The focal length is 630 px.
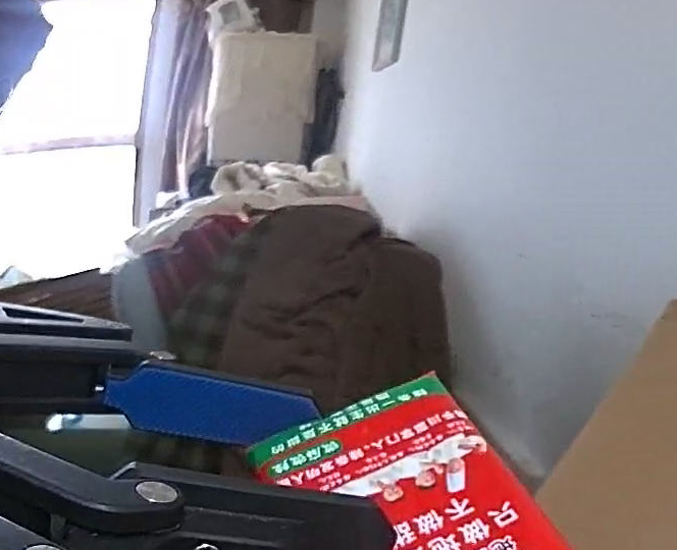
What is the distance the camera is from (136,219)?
347.7 centimetres

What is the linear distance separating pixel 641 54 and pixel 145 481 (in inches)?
29.54

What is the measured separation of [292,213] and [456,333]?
488mm

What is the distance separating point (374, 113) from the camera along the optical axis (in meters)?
2.115

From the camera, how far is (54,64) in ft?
10.566

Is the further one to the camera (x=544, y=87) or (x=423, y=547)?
(x=544, y=87)

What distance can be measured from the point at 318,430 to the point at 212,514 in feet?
0.203

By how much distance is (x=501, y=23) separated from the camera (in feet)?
3.598

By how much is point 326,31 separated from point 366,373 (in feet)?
8.659

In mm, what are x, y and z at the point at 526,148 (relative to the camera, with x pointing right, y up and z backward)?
(285, 212, -959)

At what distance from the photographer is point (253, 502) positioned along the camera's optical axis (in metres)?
0.100

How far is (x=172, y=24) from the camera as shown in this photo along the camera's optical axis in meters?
3.184

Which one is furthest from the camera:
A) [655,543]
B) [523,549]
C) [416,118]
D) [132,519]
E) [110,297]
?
[416,118]

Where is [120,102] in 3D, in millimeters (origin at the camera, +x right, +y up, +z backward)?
(-1254, 1042, -3372)

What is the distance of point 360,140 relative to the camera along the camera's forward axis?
231.0 cm

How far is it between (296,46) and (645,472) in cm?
282.0

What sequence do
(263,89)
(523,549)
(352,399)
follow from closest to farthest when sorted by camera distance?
(523,549) → (352,399) → (263,89)

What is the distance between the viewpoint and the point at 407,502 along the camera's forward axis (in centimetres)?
12.4

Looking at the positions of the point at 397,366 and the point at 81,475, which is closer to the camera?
the point at 81,475

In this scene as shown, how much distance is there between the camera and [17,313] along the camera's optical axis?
0.550 feet

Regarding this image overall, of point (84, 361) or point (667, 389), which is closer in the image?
point (84, 361)

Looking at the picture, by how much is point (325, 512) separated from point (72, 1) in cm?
381.4

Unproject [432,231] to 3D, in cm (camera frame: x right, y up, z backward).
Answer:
(20.5, 9.9, -139.6)
